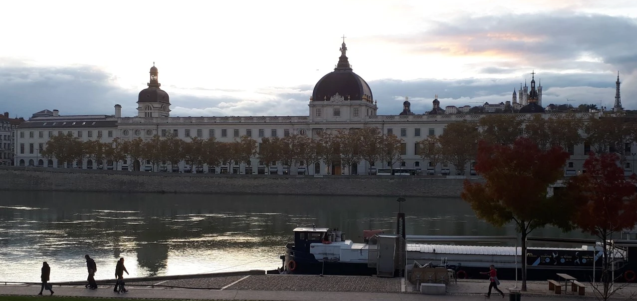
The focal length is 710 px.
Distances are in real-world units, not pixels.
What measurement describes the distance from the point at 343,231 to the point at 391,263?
23.3 meters

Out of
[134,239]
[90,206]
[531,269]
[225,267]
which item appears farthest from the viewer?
[90,206]

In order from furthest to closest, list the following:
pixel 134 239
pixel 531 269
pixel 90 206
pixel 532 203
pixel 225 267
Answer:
pixel 90 206
pixel 134 239
pixel 225 267
pixel 531 269
pixel 532 203

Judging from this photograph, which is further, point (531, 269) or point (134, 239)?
point (134, 239)

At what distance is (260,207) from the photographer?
71402mm

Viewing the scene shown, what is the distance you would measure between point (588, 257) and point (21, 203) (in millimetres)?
65164

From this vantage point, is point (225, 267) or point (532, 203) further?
point (225, 267)

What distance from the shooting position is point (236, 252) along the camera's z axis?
3874 cm

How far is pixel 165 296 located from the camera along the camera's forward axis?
801 inches

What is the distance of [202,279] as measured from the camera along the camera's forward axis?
81.9 feet

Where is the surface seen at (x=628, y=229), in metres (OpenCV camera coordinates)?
(11.79, 3.00, 26.55)

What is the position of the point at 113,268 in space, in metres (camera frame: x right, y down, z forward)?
(-9.39, 5.43, 33.09)

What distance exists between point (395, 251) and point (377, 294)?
15.9 ft

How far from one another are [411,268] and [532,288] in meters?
4.50

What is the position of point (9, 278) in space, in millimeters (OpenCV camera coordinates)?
(-12977, 5375, 30510)

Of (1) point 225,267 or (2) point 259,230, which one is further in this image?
(2) point 259,230

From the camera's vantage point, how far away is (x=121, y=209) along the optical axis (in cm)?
6883

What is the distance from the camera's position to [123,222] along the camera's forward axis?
2178 inches

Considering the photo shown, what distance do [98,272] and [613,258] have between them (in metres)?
21.5

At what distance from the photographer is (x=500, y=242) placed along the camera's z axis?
4424 centimetres

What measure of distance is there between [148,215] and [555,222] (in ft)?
148

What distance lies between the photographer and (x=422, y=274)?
22.0 m

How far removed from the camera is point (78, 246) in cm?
4172
